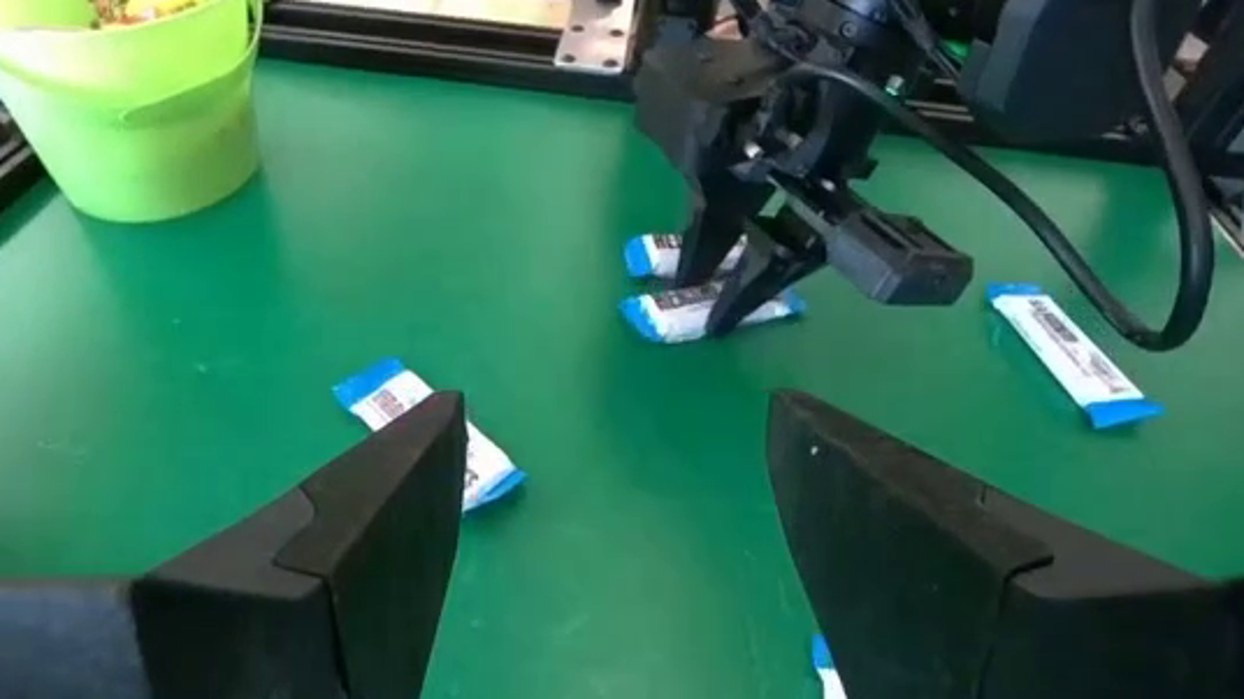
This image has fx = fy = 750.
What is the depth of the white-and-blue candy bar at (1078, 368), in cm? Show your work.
Actual size ≈ 9.5 cm
Edges: (990, 283), (1134, 422)
Size in the image = √((1134 − 990)² + (422 − 283)²) = 200 px
Depth = focal length × actual size ÷ size in the image = 750 × 9.5 ÷ 200 = 35.6 cm
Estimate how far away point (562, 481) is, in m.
0.308
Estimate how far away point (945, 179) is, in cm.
49.0
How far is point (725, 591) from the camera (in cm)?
27.6
